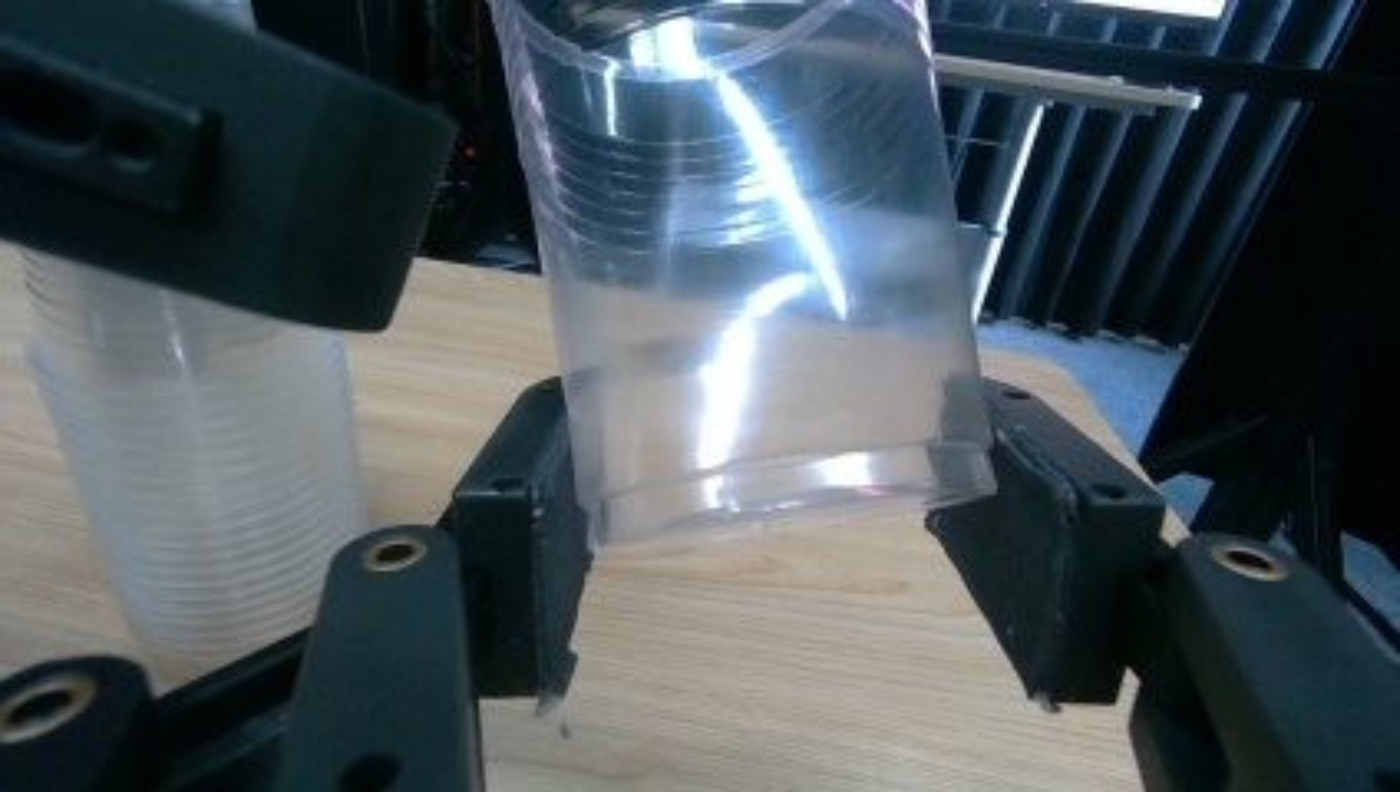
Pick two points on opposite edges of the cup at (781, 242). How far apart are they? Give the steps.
Actual size ≈ 4.7 cm
Edges: (549, 280), (956, 214)
Size in pixels = √((956 - 549)² + (280 - 214)²) = 412 px
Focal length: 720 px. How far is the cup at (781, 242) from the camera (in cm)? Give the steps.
Distance from the camera = focal length × actual size / size in pixels = 720 × 4.7 / 412 = 8.2 cm
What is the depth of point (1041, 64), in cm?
107.9
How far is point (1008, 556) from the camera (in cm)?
8.8
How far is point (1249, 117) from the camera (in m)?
1.839
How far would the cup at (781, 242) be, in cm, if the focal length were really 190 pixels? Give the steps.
Distance from the camera = focal length × actual size / size in pixels = 190 × 4.7 / 412 = 2.2 cm
